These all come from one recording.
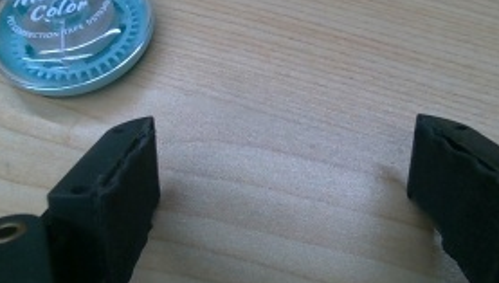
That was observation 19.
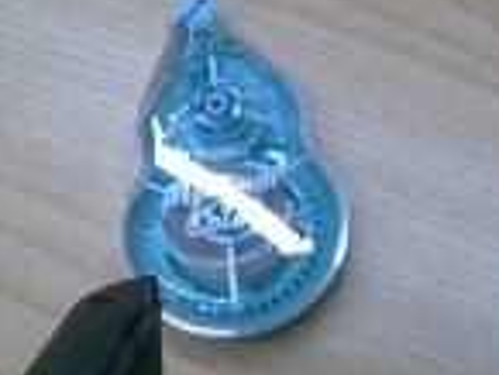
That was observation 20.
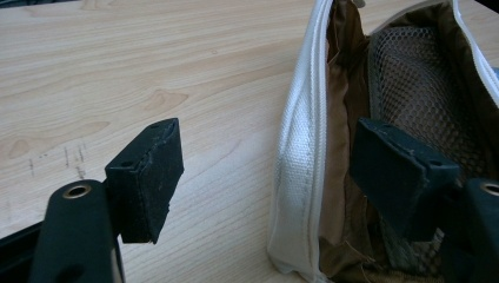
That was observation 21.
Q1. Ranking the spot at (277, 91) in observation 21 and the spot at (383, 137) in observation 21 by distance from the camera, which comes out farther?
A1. The spot at (277, 91) in observation 21.

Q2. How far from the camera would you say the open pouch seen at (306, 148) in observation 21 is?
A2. 8.9 cm.

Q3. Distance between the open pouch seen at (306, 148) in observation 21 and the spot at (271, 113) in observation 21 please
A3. 14.3 cm.

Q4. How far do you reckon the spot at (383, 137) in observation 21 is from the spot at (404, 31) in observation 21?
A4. 16.1 cm.

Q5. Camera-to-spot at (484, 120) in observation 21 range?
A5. 13.6 cm.

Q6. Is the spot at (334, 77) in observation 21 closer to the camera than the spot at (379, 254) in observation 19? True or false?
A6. False.

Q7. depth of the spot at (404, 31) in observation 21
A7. 19.9 cm.

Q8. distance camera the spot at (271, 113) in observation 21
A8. 23.0 cm.

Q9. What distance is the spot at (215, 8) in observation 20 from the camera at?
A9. 21.3 cm.

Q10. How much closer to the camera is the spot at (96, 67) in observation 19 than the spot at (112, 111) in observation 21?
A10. 8.6 cm.

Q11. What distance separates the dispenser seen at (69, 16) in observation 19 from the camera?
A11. 11.5 cm.

